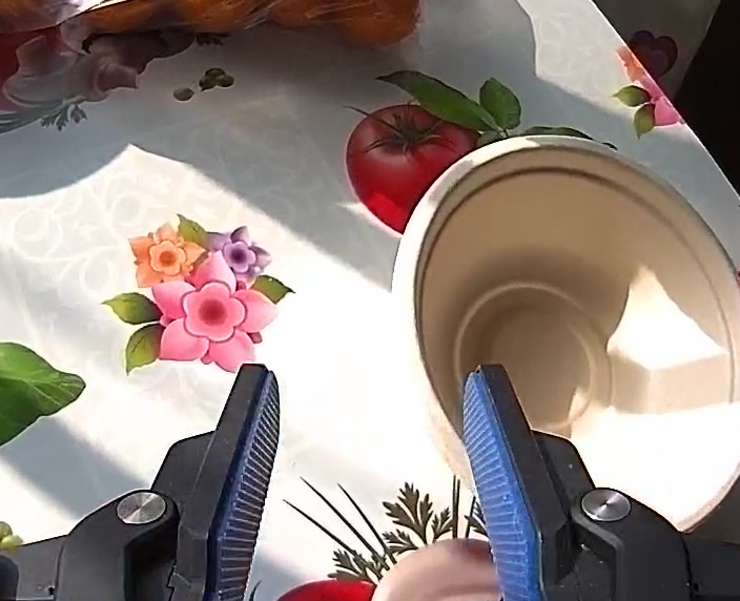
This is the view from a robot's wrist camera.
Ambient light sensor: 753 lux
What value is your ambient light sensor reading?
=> 753 lux
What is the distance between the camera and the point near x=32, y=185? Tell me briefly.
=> Depth: 20.1 centimeters.
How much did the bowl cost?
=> I can't tell from the photo.
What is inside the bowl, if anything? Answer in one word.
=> Nothing
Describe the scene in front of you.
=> My open gripper, with blue ridged pads on its black jaws, is above a surface covered with a white cloth printed with flowers and vegetables. A beige bowl sits to the right in patchy sunlight. Some orange items in clear plastic are at the top edge of the view.
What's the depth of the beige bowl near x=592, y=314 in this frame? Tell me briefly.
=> Approximately 23.3 centimeters.
